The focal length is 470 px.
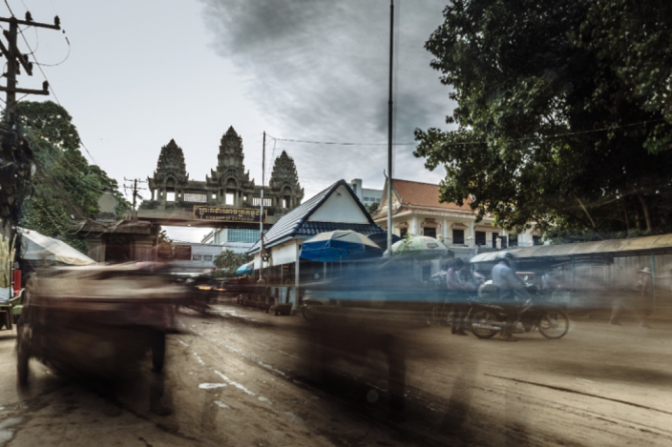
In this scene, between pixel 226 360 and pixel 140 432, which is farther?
pixel 226 360

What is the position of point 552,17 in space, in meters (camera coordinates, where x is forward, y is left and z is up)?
(14.22, -6.62, 6.26)

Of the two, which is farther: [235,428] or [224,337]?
[224,337]

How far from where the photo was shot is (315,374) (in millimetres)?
6004

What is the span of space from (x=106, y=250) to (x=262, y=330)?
584 inches

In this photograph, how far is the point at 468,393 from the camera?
4.99 meters

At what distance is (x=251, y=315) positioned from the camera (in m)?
8.60

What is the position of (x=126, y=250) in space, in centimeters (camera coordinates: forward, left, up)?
(2204, 920, -126)

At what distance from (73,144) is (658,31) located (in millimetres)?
45866

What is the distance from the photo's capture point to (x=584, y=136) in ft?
50.5

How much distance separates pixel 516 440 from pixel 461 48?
14.7m

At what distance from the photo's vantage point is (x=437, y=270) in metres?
7.84

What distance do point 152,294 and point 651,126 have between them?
1506 cm

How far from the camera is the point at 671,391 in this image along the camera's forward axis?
5029 mm

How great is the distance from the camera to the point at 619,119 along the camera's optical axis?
1418cm

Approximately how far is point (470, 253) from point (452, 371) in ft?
92.0

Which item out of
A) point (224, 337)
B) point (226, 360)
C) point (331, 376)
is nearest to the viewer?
point (331, 376)

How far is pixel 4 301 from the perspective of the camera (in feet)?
37.2

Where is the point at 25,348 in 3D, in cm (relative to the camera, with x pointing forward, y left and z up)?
(612, 377, -155)

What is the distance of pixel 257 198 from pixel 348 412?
66.3 meters

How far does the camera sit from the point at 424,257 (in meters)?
6.36

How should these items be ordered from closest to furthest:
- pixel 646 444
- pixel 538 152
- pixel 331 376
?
1. pixel 646 444
2. pixel 331 376
3. pixel 538 152

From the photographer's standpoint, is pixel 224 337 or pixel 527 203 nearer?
pixel 224 337
